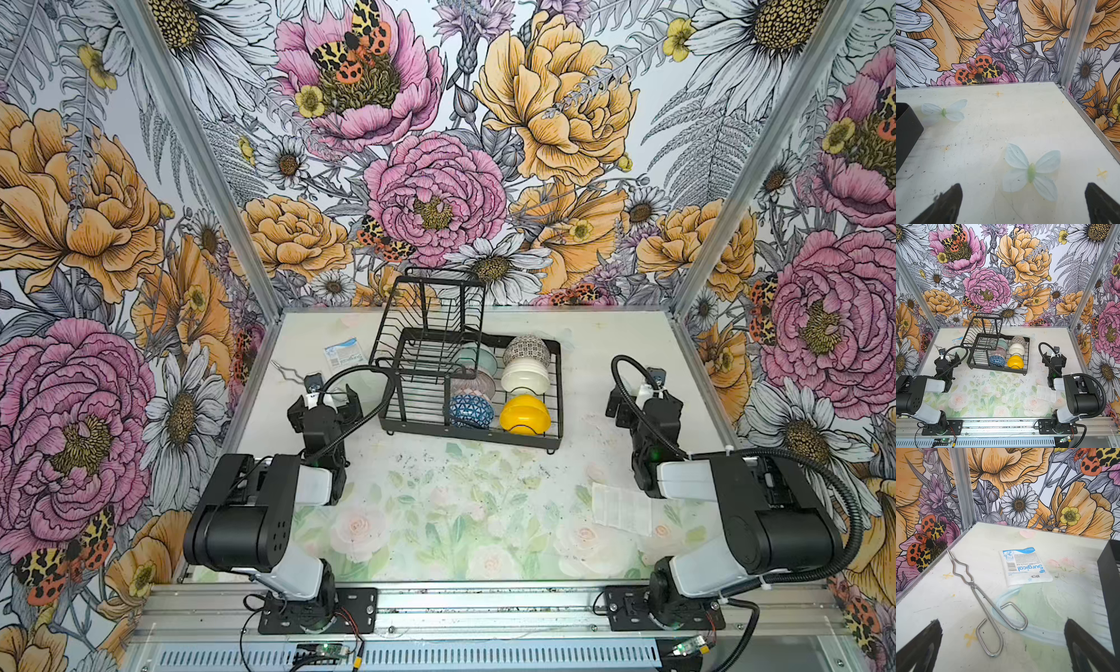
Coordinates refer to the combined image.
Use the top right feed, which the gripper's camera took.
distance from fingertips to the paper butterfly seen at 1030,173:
12.2 cm
